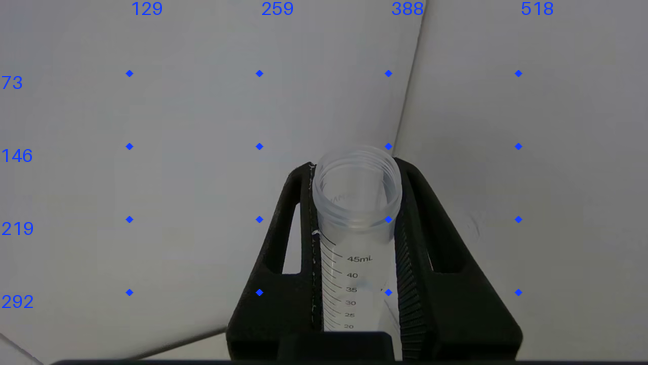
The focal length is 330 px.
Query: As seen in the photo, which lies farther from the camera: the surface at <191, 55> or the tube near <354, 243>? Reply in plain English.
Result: The more distant is the surface at <191, 55>.
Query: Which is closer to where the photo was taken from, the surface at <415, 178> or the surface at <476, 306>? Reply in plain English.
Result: The surface at <476, 306> is nearer.
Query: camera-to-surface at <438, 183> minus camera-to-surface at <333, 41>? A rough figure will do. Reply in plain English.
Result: It's 47 mm deeper.
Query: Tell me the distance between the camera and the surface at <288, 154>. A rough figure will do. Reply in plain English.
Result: That's 301 mm.
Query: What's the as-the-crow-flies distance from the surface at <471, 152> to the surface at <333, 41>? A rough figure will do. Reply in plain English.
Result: It's about 137 mm.
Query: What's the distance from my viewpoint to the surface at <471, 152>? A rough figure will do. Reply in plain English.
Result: Roughly 257 mm from the viewpoint.
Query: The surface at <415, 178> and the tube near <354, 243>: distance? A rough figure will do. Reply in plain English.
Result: Somewhere around 42 mm.
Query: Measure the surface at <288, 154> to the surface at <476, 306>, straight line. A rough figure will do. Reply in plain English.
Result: I'd say 228 mm.
